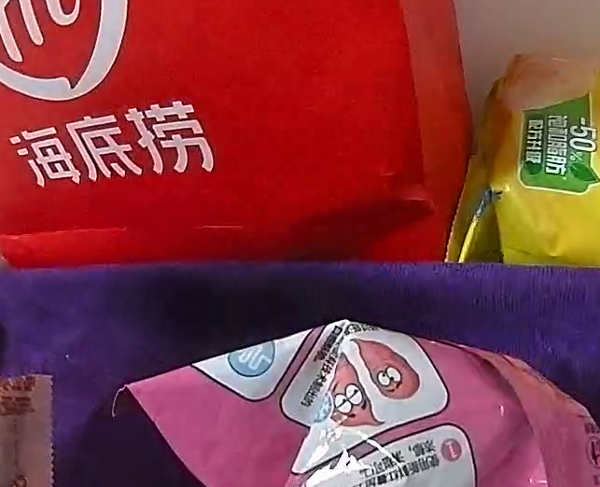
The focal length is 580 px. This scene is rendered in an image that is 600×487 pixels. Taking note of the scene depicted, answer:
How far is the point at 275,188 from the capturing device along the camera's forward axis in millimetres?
182

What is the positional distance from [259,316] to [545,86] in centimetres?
14.3

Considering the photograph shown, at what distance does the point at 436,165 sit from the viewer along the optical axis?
174 mm

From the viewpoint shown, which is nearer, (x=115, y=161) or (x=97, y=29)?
(x=97, y=29)

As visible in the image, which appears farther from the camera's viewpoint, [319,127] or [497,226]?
[497,226]

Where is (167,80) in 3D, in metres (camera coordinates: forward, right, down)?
(0.163, -0.041, -0.048)

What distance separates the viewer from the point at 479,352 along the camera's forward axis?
10.1 centimetres

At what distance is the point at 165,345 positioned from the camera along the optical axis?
0.23 m

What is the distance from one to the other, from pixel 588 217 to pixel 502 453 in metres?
0.12

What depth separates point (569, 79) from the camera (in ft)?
0.68

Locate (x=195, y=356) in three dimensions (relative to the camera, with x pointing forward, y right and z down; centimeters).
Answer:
(22.4, -4.2, 4.3)

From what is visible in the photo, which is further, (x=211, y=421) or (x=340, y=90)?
(x=340, y=90)

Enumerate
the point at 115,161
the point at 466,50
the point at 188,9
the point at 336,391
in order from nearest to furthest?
the point at 336,391 < the point at 188,9 < the point at 115,161 < the point at 466,50

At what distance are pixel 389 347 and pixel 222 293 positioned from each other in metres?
0.12

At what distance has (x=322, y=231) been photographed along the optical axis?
190 millimetres

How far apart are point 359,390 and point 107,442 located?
0.523ft

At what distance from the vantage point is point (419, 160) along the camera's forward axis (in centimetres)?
16.3

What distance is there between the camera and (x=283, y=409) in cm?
9.7

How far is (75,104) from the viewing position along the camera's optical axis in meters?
0.18

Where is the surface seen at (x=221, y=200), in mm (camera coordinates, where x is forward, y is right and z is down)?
(193, -27, -15)

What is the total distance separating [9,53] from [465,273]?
171 millimetres

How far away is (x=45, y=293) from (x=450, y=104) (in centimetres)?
19.2

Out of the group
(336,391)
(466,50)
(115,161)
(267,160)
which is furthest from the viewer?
(466,50)
